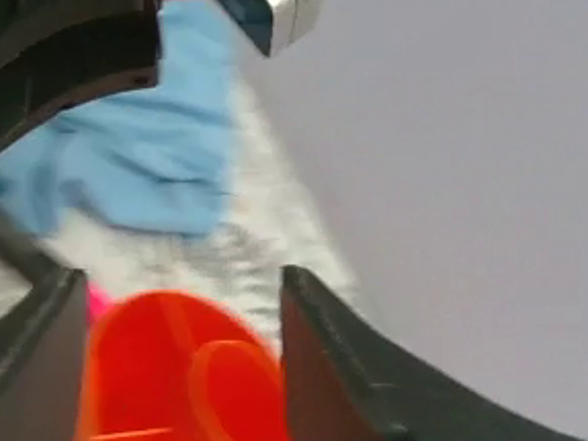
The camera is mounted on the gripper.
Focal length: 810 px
the point at (250, 425) compared to the point at (375, 437), nearer ... point at (375, 437)
dist the point at (359, 409) to the point at (162, 128) (centimetres) ... 52.2
d(the point at (294, 337), the point at (375, 437)) (centimetres) ... 5.8
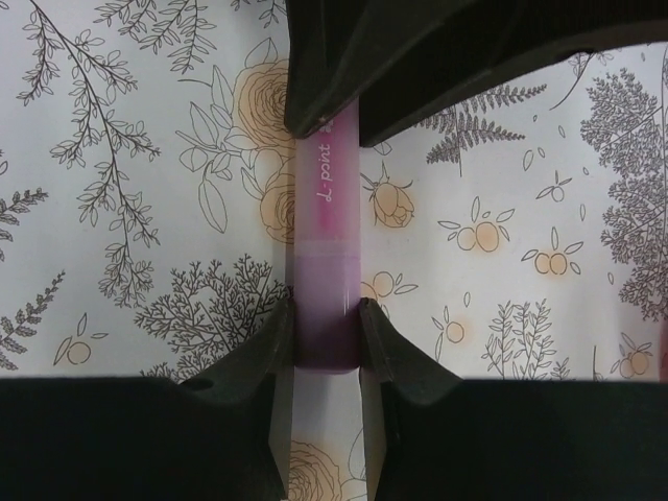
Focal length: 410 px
the point at (539, 43) compared to the point at (228, 147), nearer ... point at (539, 43)
dist the point at (278, 330) to the point at (455, 61) (centimetres) ... 9.0
d(the point at (228, 147), the point at (593, 97)) (centimetres) ... 17.1
